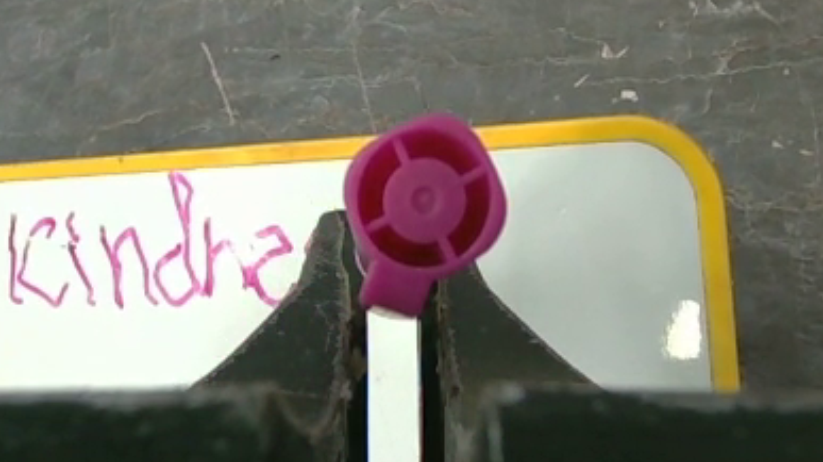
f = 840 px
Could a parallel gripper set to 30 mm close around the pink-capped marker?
Yep.
